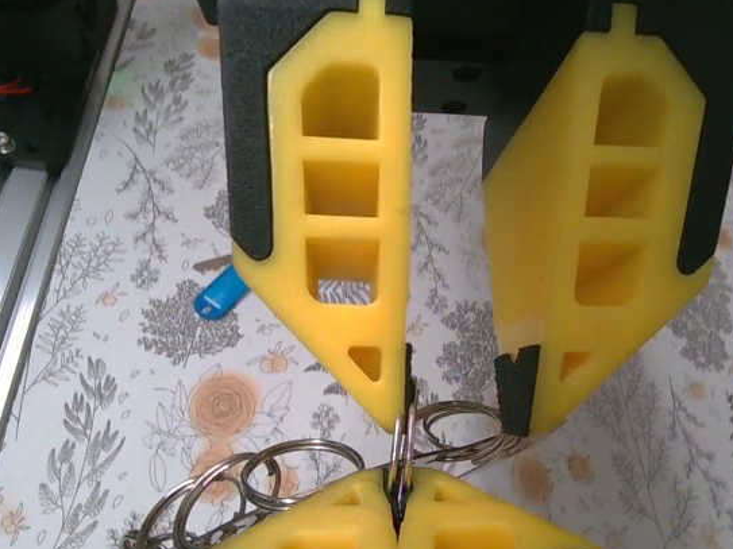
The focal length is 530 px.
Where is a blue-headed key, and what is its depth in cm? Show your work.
Position in the image: (223, 294)
Opposite edges: (209, 284), (233, 308)
Span in the image = √((233 − 209)² + (308 − 284)²) = 34 px
True span ≈ 2.2 cm
Distance = focal length × true span / span in the image = 530 × 2.2 / 34 = 34.3 cm
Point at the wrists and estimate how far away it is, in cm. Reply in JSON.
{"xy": [320, 447], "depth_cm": 31.5}
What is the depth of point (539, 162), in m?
0.092
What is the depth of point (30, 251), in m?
0.335
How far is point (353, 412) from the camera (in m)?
0.337
